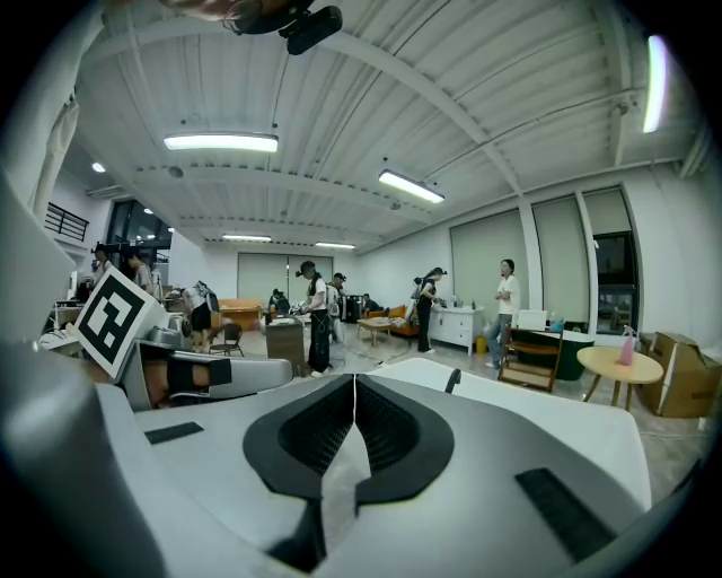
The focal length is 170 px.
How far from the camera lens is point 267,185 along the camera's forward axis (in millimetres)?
1965

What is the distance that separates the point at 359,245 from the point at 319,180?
3.177 metres

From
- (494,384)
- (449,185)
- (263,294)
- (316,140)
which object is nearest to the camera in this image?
(494,384)

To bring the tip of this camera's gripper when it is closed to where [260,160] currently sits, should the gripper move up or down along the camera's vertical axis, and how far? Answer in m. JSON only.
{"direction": "up", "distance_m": 1.671}

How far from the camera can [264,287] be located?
4.875m

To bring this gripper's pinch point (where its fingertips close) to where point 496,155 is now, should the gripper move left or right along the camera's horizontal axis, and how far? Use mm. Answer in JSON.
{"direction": "right", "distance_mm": 1626}

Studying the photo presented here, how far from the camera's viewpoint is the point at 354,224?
4.062m

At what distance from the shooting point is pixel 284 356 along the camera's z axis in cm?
188.7

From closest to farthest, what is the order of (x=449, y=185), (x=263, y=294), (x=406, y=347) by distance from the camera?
(x=449, y=185) → (x=406, y=347) → (x=263, y=294)

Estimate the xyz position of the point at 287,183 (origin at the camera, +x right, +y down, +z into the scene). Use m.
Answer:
(-1.016, -1.454, 2.052)

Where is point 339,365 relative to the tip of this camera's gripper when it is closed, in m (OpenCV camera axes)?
(-0.312, 1.102, 2.317)

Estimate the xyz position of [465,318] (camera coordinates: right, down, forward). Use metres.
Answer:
(1.754, 0.514, 2.574)

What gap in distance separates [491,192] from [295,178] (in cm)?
319.3

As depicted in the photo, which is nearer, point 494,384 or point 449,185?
point 494,384

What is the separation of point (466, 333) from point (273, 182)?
3.722m

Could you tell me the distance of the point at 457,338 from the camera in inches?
105.27

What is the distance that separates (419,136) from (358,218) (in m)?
2.367

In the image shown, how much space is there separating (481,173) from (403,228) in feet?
7.966

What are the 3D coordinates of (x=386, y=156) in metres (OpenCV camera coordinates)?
(0.330, -1.672, 1.842)

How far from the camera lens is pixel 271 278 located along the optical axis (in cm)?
495.8

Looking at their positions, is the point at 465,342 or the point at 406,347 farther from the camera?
the point at 406,347

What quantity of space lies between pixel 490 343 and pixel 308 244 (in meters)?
5.243

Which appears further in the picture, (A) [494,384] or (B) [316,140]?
(B) [316,140]

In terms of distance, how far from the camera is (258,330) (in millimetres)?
4390

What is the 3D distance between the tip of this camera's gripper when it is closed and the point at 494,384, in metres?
1.137

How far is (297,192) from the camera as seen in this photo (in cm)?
259.8

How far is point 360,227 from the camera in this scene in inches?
168.54
